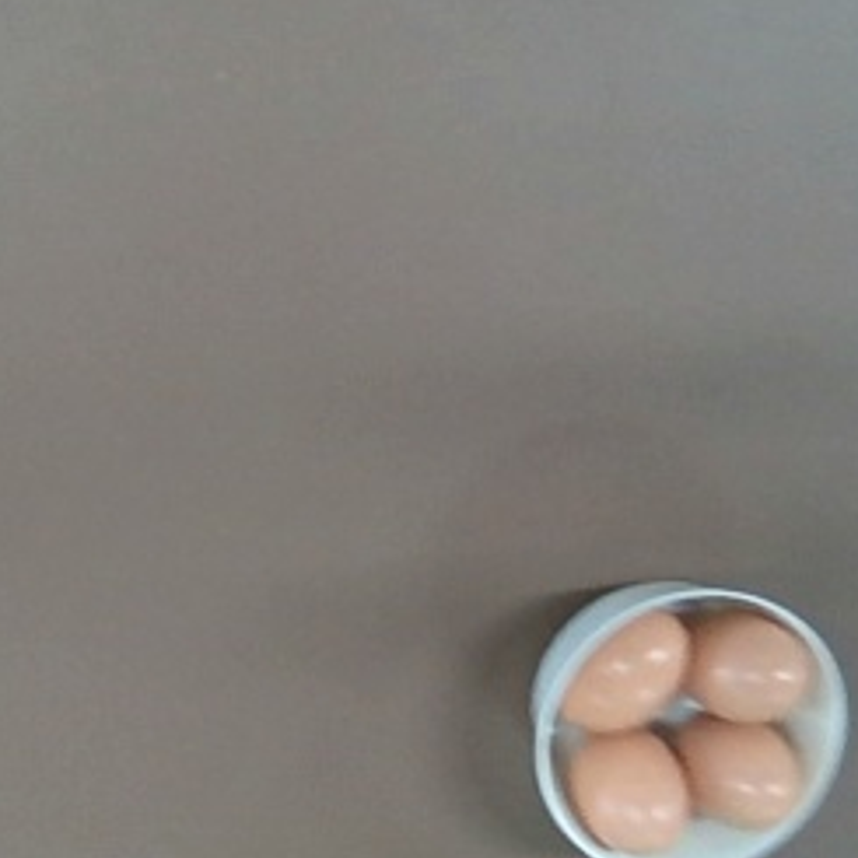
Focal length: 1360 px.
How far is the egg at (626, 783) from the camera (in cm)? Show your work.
Actual size ≈ 4.4 cm
Endpoints: (626, 733), (626, 852)
Size in pixels = 852 - 733 = 119 px
Distance from the camera = focal length × actual size / size in pixels = 1360 × 4.4 / 119 = 50.3 cm
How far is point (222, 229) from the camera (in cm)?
48.6
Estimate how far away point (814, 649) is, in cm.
50.0
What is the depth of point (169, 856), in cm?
54.5
